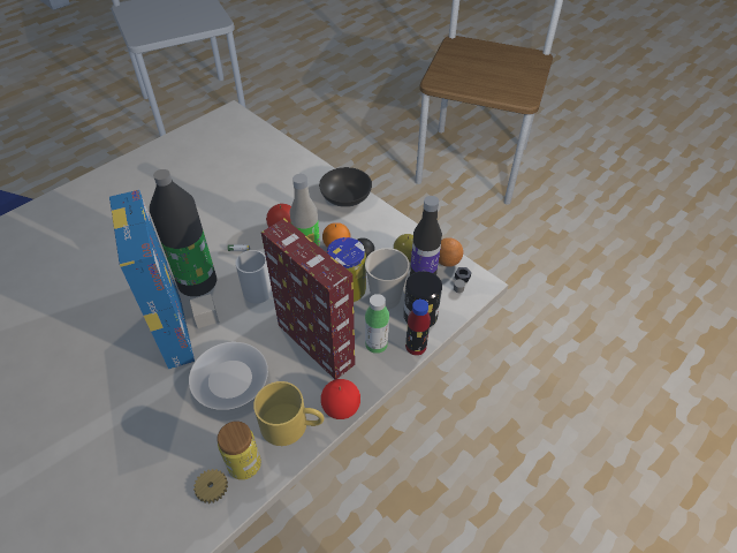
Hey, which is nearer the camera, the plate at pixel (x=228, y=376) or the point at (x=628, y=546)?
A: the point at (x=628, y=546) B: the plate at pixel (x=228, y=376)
B

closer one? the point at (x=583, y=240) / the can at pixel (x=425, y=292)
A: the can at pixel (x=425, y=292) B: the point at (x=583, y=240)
A

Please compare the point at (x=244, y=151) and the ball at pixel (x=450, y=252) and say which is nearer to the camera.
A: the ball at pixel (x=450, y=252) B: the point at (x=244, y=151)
A

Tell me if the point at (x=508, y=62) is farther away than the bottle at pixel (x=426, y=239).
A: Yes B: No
A

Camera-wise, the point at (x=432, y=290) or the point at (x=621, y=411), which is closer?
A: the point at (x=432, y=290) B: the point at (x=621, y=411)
A

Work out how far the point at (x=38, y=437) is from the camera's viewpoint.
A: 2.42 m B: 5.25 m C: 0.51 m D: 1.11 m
D

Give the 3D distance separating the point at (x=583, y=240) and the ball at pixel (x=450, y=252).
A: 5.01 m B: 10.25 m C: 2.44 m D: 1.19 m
D

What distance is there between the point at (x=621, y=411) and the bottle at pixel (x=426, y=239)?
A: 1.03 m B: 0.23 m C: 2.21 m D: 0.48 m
A

